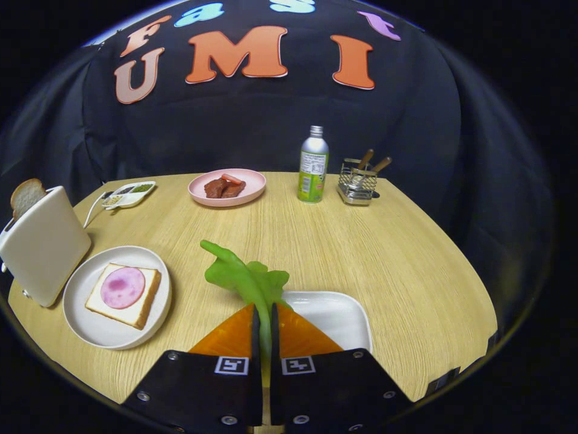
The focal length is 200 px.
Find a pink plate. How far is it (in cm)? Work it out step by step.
Position in the image: (254, 179)
Edge pixels: (188, 190), (265, 185)
Size in pixels = √((265 − 188)² + (190 − 185)²) = 77 px
Physical size ≈ 21.0 cm
Distance = focal length × physical size ÷ size in pixels = 200 × 21.0 ÷ 77 = 54.5 cm
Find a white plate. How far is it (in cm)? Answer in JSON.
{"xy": [335, 312], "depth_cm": 20.8}
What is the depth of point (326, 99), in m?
0.519
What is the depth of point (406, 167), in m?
0.616
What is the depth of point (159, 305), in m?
0.205
